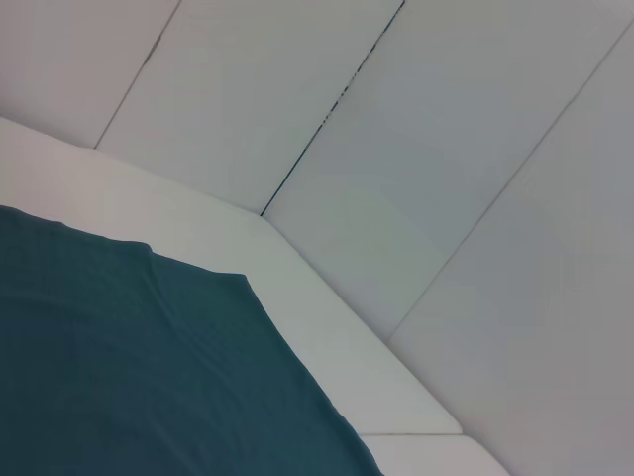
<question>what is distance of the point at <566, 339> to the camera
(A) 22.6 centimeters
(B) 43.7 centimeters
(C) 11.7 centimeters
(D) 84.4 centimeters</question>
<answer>(D)</answer>
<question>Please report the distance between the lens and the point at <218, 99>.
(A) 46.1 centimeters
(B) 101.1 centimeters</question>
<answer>(B)</answer>
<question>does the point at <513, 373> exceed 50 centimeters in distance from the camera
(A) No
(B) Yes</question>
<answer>(B)</answer>
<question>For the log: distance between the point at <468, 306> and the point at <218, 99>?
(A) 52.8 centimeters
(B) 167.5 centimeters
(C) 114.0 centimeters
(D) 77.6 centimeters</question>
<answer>(A)</answer>
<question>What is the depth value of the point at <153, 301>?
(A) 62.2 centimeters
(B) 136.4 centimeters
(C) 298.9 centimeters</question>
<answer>(A)</answer>
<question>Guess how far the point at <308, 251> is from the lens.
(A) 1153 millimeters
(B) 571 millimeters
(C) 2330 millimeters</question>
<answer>(A)</answer>
